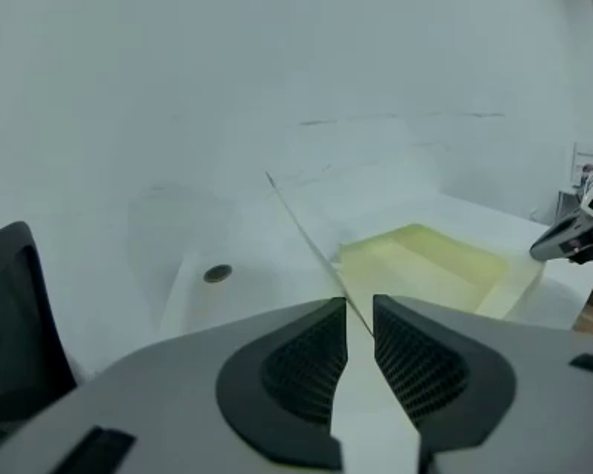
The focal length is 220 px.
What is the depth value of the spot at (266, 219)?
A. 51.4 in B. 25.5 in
B
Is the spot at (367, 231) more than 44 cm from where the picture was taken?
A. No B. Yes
B
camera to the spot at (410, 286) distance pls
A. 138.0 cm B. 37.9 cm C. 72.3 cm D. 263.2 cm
B
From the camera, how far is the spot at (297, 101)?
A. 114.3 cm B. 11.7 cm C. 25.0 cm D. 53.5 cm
D
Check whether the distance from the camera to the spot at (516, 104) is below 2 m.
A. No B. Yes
B
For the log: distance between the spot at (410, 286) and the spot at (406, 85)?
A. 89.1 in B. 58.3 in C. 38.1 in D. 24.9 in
D
